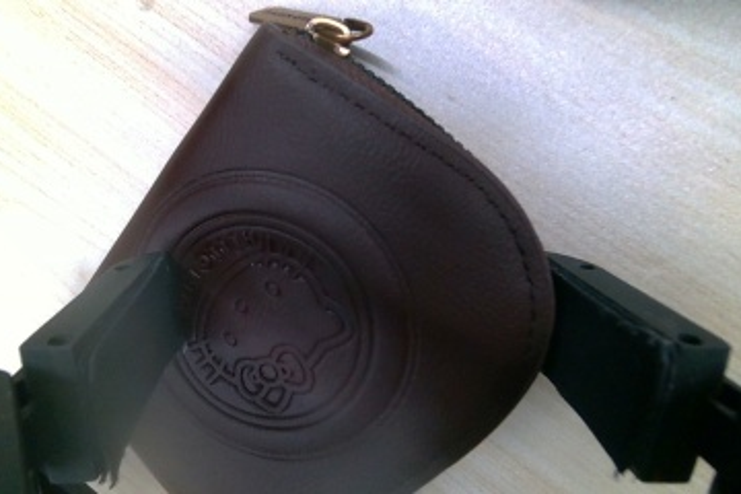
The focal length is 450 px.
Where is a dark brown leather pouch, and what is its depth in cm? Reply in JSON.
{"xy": [346, 235], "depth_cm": 8.4}
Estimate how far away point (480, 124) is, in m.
0.10
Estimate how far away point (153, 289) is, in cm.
8.0
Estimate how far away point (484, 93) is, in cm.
9.8
